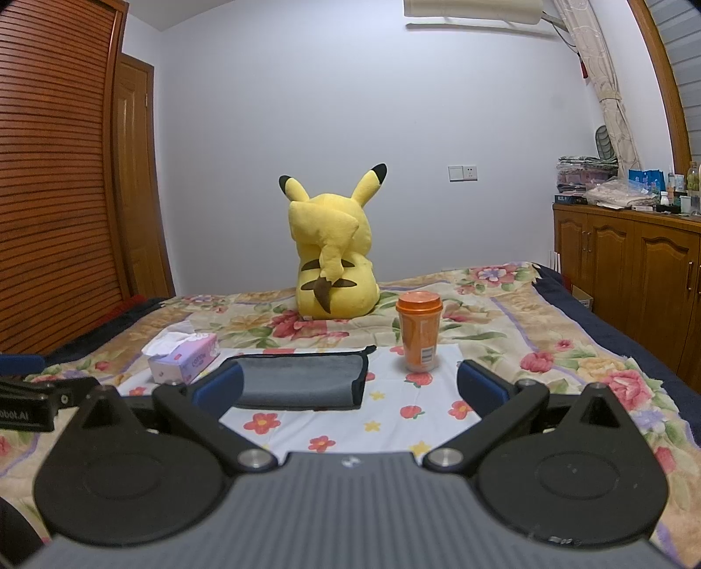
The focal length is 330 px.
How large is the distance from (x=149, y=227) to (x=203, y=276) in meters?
0.520

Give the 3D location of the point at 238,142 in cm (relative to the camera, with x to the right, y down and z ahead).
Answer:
(-71.7, -91.6, 179.9)

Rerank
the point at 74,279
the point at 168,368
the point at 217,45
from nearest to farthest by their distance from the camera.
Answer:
the point at 168,368 < the point at 74,279 < the point at 217,45

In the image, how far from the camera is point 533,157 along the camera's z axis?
1.642 metres

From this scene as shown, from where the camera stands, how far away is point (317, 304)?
0.889 metres

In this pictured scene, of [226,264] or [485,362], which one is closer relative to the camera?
[485,362]

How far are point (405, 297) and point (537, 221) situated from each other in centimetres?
164.3

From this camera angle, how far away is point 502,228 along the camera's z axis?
5.890 feet

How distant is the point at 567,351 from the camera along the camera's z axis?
0.563 meters

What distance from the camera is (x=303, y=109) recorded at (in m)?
1.718

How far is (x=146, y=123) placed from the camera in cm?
167.3

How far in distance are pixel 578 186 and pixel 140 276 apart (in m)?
2.676

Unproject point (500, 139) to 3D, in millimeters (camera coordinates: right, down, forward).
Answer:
(882, -889, 1649)

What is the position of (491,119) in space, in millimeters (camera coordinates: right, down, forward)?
(825, -1013, 1624)

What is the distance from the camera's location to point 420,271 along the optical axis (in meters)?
1.917

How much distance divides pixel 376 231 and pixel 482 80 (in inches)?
46.68

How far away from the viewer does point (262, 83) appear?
66.33 inches

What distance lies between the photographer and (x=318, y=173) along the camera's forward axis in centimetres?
182.2

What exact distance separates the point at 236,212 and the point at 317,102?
0.851 m

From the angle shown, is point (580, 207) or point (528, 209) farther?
point (528, 209)

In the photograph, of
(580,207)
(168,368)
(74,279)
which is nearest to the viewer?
(168,368)

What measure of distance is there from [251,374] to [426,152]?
1.613 meters

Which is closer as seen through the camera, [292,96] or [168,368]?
[168,368]
